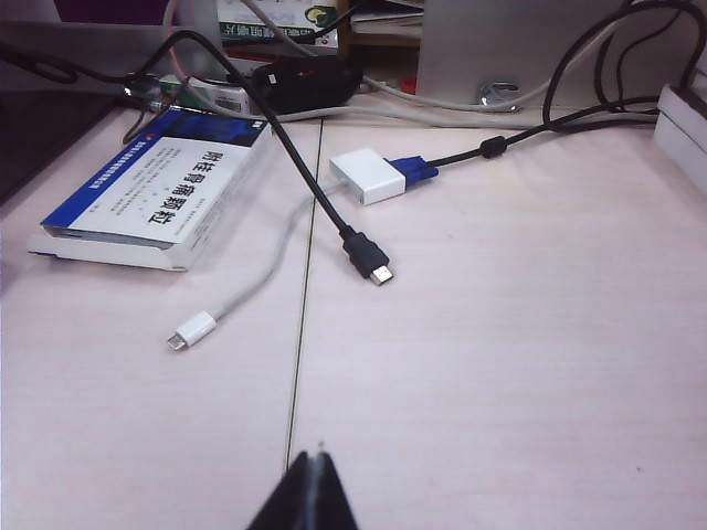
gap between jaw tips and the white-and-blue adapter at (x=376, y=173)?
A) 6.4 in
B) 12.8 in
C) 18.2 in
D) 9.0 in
B
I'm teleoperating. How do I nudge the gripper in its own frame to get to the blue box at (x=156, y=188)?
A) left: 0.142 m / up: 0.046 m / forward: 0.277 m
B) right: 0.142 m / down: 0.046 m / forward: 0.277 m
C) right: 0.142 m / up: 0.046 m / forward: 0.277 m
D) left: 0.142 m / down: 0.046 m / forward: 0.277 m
D
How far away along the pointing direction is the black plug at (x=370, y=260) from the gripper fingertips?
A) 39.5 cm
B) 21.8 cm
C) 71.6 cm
B
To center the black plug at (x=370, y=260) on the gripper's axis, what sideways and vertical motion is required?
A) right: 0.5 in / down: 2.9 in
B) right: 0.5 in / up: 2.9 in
A
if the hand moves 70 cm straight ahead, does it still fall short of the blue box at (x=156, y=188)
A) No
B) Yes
A
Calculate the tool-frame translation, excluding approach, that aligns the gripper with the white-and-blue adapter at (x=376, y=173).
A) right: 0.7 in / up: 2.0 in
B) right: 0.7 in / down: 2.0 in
B
